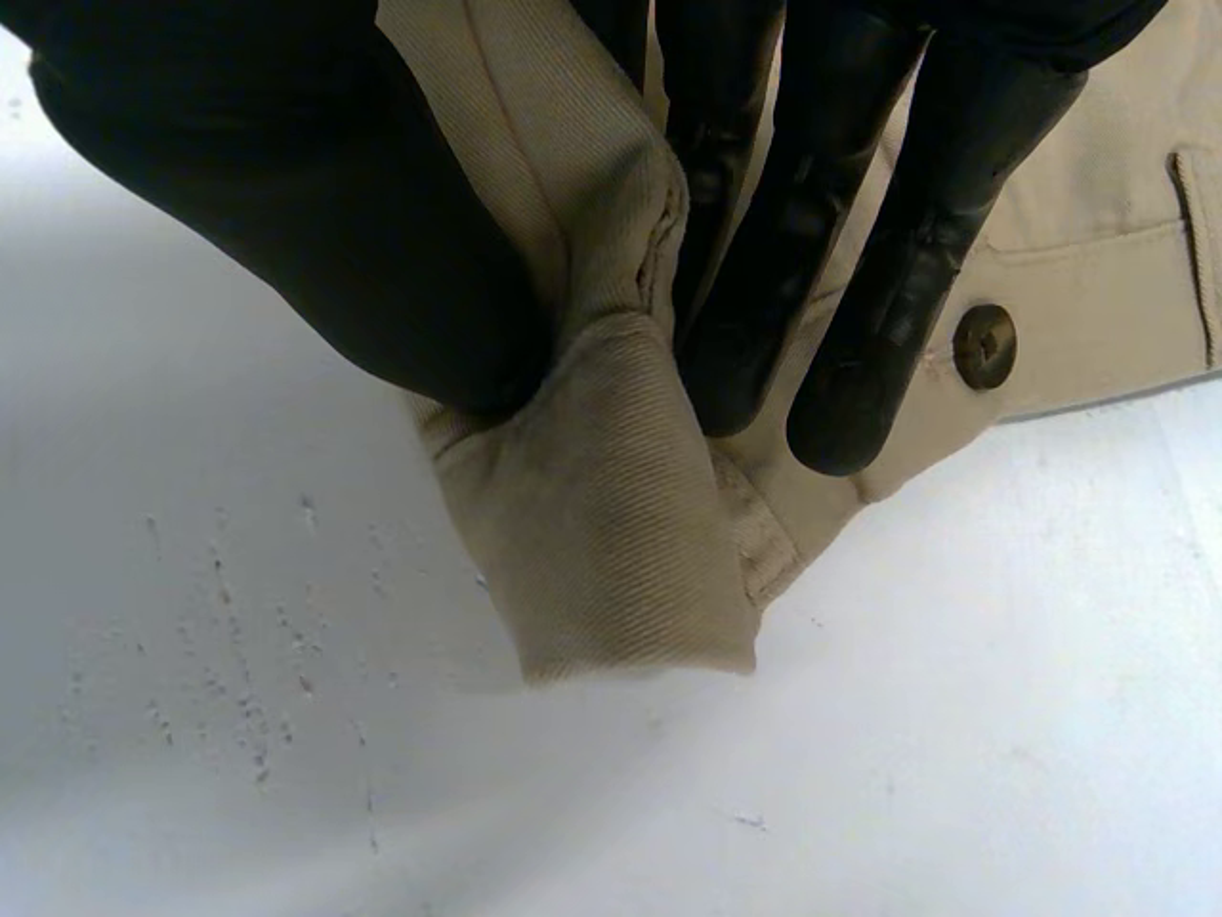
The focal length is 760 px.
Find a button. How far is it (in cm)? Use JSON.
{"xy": [984, 344], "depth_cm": 18.4}
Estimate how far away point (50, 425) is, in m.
0.103
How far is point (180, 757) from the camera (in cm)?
10.2
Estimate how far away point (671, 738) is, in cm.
13.2
